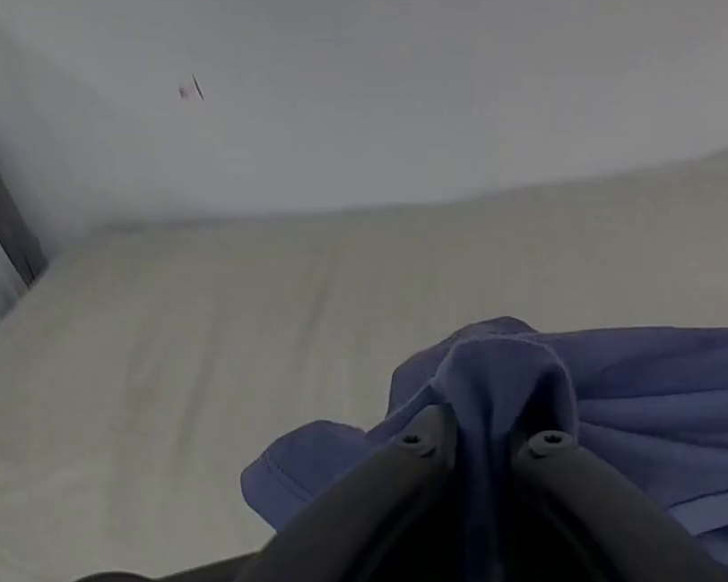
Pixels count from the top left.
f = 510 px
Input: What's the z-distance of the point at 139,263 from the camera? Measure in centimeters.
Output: About 92.6 cm.
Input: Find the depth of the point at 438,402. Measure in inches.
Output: The depth is 4.4 in.
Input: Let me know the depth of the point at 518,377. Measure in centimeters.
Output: Approximately 10.8 cm.
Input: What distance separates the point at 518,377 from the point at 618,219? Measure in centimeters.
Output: Estimated: 68.7 cm.
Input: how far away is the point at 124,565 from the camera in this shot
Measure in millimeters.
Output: Roughly 477 mm.
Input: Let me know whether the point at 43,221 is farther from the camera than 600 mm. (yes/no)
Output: Yes
